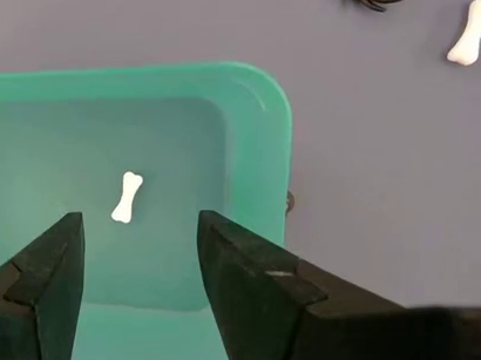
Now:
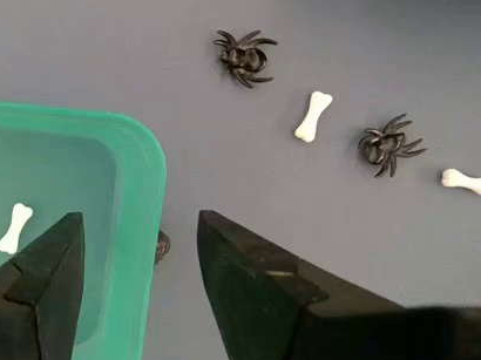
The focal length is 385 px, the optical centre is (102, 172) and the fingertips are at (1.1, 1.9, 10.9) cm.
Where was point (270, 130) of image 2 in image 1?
[415, 57]
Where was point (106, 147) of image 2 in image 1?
[212, 103]
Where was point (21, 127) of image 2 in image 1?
[122, 96]
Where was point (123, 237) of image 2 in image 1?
[241, 197]
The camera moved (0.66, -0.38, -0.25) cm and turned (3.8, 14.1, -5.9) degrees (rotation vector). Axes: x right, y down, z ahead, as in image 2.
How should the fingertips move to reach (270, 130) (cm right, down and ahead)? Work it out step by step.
Match in image 1: (415, 57)
Lens distortion: small, but the shift is too small to rely on once the turn is undone
Depth ≈ 19.0 cm
Right of the camera = (x - centre x) × depth / focal length = (270 - 102) × 19.0 / 385 = 8.3 cm
Down from the camera = (y - centre y) × depth / focal length = (130 - 172) × 19.0 / 385 = -2.1 cm
Offset = (right, down, depth) - fingertips = (8.3, -2.1, 19.0) - (1.1, 1.9, 10.9) = (7.2, -4.0, 8.1) cm
If I closed now, would that point be between the fingertips? no
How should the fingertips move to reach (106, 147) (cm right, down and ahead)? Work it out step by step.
Match in image 1: (212, 103)
Lens distortion: small
Without the rotation = (212, 103) rotated by (-3.8, -14.1, 5.9) degrees = (119, 138)
Shift in x = 119 - 106 = 13 px
Pixels from centre = 119 - 102 = 17 px
Depth = (focal length × move right - pixels from centre × move ahead) / shift = (385 × 0.66 - 17 × (-0.25)) / 13 = (254.1 - (-4.25)) / 13 = 258.35 / 13 = 19.9 cm
Right of the camera = (x - centre x) × depth / focal length = (106 - 102) × 19.9 / 385 = 0.2 cm
Down from the camera = (y - centre y) × depth / focal length = (147 - 172) × 19.9 / 385 = -1.3 cm
Offset = (right, down, depth) - fingertips = (0.2, -1.3, 19.9) - (1.1, 1.9, 10.9) = (-0.9, -3.2, 9.0) cm
If I closed now, would that point be between the fingertips? no
